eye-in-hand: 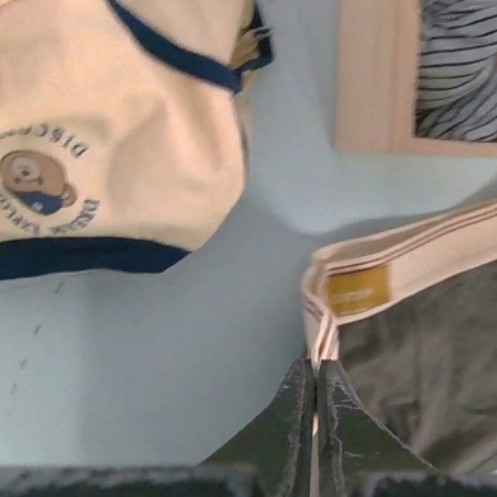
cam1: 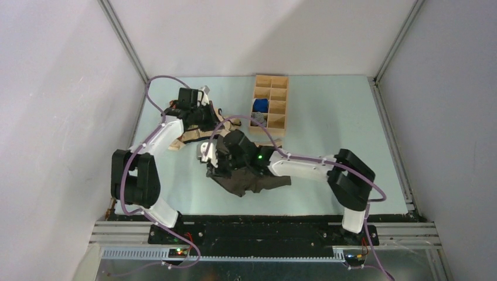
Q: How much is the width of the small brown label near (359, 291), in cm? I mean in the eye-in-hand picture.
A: Looks like 2.2 centimetres.
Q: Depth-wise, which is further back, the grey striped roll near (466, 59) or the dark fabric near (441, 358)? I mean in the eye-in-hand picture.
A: It would be the dark fabric.
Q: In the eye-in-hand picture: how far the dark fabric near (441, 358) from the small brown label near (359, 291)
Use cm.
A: Around 8.4 centimetres, point to point.
